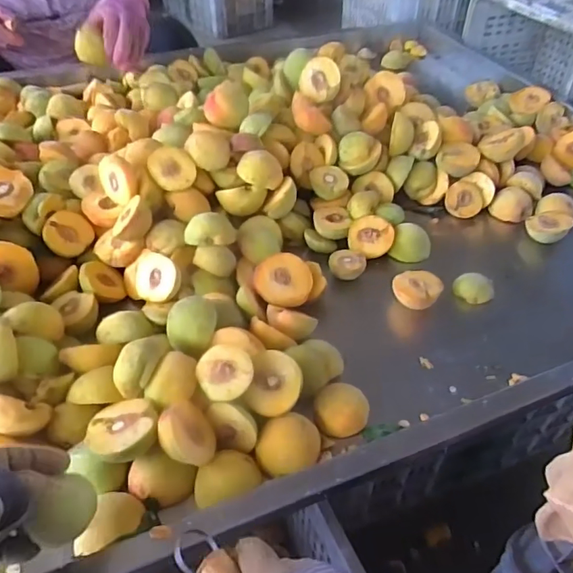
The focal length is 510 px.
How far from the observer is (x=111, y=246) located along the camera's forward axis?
690 millimetres

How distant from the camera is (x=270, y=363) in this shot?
0.517 metres

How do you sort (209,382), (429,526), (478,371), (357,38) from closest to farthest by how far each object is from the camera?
1. (209,382)
2. (478,371)
3. (429,526)
4. (357,38)

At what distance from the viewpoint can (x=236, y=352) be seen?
0.502m

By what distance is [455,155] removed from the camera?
32.33 inches

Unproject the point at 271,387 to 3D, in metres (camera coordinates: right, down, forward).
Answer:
(-0.014, 0.103, 0.505)

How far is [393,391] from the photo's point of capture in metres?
0.662

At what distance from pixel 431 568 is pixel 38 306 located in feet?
2.237

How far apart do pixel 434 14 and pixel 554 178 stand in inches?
30.93

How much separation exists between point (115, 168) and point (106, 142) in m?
0.223

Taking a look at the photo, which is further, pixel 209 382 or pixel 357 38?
pixel 357 38

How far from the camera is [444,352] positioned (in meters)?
0.600

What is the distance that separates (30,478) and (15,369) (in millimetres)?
186

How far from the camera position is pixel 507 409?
1.593 feet

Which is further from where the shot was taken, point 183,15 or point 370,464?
point 183,15

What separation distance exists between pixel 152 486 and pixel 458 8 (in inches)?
57.37

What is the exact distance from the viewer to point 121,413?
0.479 metres

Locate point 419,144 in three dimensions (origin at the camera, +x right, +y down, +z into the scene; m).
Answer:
(0.215, -0.223, 0.840)

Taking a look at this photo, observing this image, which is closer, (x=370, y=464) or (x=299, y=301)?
(x=370, y=464)

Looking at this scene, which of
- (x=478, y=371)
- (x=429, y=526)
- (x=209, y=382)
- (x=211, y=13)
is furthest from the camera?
(x=211, y=13)

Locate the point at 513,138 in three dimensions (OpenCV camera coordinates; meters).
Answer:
(0.359, -0.230, 0.821)

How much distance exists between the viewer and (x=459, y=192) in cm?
81.2

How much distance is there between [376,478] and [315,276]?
1.179 feet
